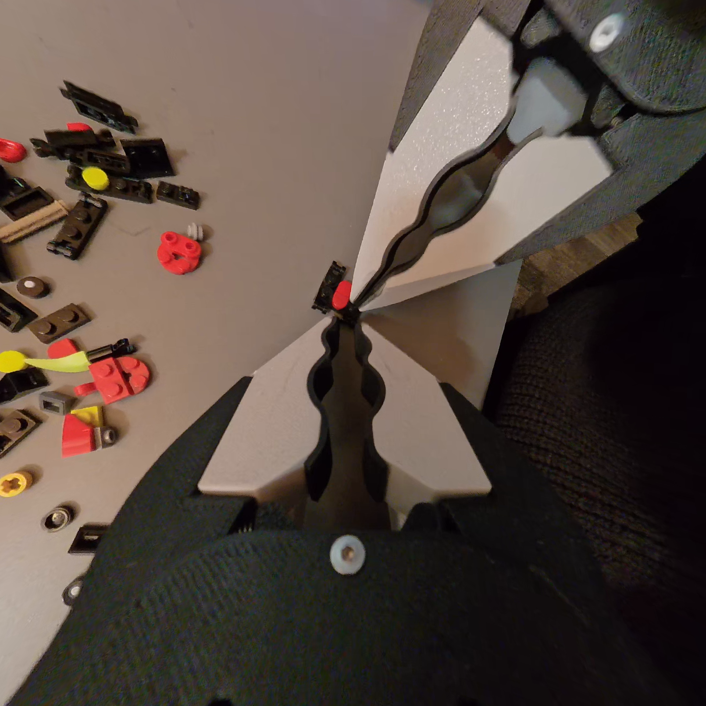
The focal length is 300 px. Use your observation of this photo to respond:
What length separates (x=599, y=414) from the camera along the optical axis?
148 millimetres

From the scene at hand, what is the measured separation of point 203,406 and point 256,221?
0.307 feet

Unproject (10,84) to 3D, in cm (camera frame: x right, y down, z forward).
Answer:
(-14.1, -11.0, 12.2)

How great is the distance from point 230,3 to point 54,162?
135 millimetres

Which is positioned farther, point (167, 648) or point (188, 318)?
point (188, 318)

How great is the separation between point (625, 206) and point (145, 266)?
18.0 centimetres

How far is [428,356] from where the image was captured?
6.83 inches

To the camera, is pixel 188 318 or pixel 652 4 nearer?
pixel 652 4

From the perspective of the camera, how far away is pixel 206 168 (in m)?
0.146

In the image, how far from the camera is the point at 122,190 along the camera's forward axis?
0.416 ft

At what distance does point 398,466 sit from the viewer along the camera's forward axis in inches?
2.71

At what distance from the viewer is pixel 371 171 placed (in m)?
0.182

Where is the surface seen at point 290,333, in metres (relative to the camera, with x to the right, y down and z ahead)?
(-0.031, -0.010, 0.146)

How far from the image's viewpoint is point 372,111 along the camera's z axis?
0.190 m

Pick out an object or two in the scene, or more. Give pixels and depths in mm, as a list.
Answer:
- grey table [248, 114]: 159 mm
- red studded plate [120, 378]: 113 mm
- red round plate [178, 252]: 129 mm
- black studded plate [327, 287]: 152 mm

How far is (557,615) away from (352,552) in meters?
0.032

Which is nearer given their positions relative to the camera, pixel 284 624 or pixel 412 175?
pixel 284 624

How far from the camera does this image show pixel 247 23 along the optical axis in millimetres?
167
